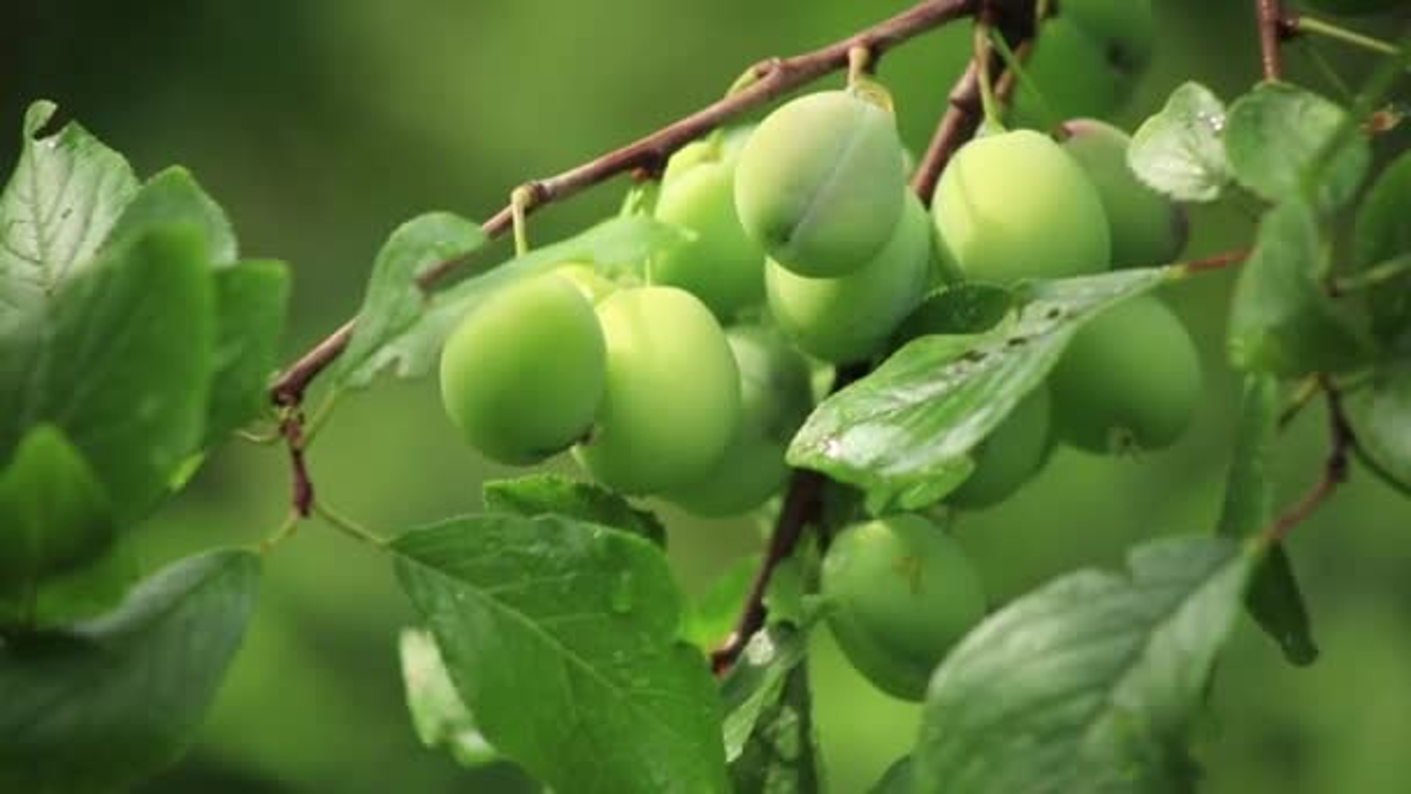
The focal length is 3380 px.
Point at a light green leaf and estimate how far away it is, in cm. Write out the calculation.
Pixel: (948, 395)
Edges: (794, 465), (1161, 270)
Span in pixels = √((1161 − 794)² + (465 − 270)²) = 416 px
Physical span ≈ 6.5 cm
Distance = focal length × physical span / span in pixels = 3380 × 6.5 / 416 = 52.8 cm
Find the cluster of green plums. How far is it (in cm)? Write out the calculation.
Pixel: (811, 309)
Edges: (449, 393), (1180, 247)
Span in pixels = √((1180 − 449)² + (393 − 247)²) = 745 px
Physical span ≈ 13.0 cm
Distance = focal length × physical span / span in pixels = 3380 × 13.0 / 745 = 59.0 cm
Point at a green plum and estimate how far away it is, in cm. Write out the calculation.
Pixel: (662, 393)
Edges: (650, 493), (671, 289)
Span in pixels = √((671 − 650)² + (493 − 289)²) = 205 px
Physical span ≈ 3.5 cm
Distance = focal length × physical span / span in pixels = 3380 × 3.5 / 205 = 57.7 cm
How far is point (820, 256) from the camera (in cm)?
56.9
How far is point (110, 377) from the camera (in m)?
0.48
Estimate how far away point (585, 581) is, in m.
0.54
